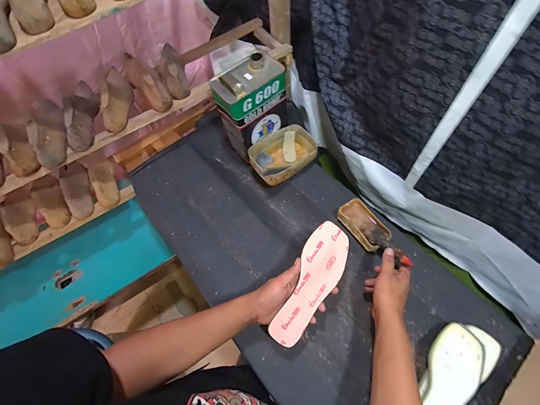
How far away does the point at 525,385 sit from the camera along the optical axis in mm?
441

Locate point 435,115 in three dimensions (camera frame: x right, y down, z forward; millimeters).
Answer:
(372, -195, 597)

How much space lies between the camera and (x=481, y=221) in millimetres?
715

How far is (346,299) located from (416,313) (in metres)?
0.15

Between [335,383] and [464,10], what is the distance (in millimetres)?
713

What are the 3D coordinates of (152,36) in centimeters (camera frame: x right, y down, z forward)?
(-47.6, -67.2, 107.8)

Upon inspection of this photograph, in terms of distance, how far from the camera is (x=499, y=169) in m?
0.57

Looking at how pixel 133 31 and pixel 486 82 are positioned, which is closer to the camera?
pixel 486 82

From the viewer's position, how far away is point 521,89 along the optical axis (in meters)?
0.46

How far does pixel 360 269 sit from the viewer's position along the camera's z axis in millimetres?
648

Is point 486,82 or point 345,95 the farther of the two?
point 345,95

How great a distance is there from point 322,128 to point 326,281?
2.332ft

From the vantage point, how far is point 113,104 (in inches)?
25.47

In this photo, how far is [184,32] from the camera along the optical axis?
1.12 m

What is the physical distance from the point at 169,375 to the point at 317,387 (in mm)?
292

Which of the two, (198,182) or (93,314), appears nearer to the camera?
(198,182)

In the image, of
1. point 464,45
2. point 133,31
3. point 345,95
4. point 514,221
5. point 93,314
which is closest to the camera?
point 464,45

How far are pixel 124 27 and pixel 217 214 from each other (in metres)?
0.80

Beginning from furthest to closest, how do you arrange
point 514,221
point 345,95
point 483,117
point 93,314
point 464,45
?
point 93,314 → point 345,95 → point 514,221 → point 483,117 → point 464,45

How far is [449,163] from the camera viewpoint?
2.082 feet

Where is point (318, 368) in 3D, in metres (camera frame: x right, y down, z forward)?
(0.100, 0.339, 0.544)

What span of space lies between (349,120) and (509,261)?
23.20 inches

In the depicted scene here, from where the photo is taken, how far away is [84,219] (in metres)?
0.80
